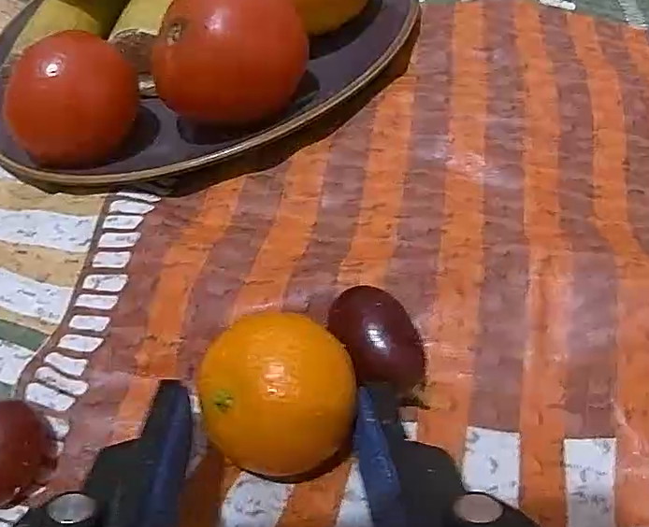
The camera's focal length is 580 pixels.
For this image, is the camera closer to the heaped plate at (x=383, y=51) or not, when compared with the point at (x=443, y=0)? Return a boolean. True
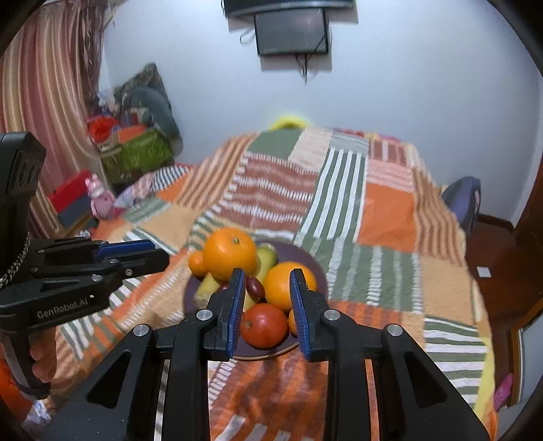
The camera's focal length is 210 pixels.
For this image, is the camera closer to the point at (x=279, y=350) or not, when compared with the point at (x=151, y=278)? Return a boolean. True
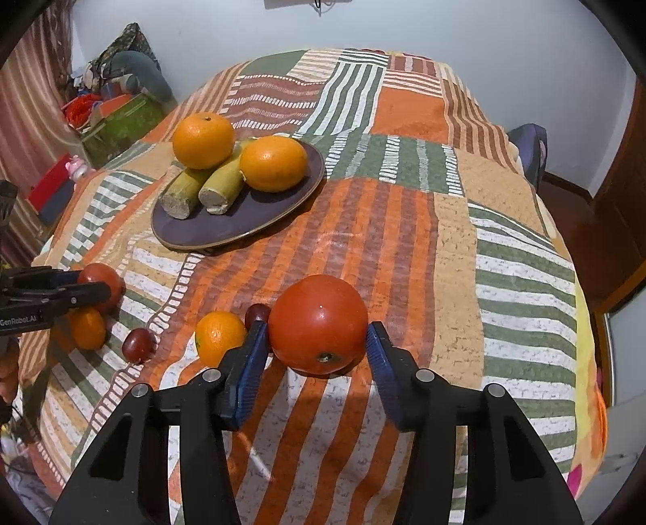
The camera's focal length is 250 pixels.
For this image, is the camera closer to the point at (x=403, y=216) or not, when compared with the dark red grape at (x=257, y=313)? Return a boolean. False
